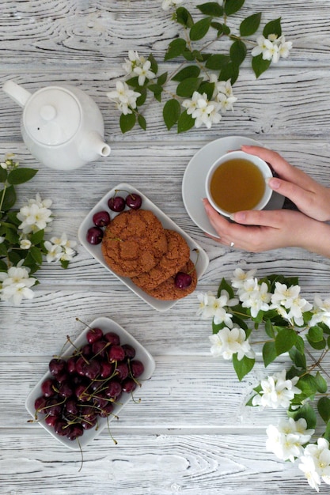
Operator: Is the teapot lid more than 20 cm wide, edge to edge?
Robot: Nope
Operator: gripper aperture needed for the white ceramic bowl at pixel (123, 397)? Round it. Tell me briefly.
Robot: I'd estimate 11 cm.
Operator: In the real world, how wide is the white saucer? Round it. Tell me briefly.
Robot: About 14 cm.
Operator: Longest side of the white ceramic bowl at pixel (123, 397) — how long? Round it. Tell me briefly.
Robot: I'd say 18 cm.
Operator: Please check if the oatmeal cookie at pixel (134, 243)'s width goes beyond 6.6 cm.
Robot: Yep
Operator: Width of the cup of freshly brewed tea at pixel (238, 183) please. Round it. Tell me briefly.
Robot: Approximately 9 cm.
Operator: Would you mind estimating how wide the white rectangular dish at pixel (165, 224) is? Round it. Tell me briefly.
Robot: 11 cm wide.
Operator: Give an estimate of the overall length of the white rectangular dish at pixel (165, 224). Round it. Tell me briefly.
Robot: Somewhere around 18 cm.
